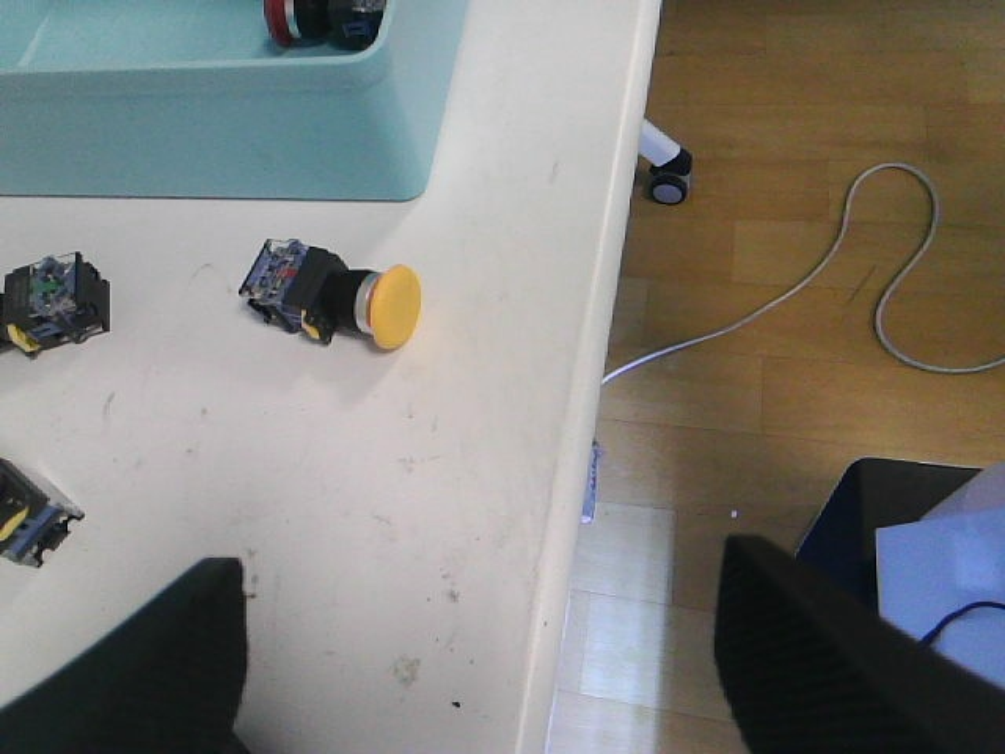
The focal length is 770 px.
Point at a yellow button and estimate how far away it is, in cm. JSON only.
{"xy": [396, 297], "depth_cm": 33.2}
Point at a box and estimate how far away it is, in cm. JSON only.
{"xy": [131, 98], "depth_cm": 33.9}
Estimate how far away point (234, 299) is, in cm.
38.1
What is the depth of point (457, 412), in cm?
33.1
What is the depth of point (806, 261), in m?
1.155
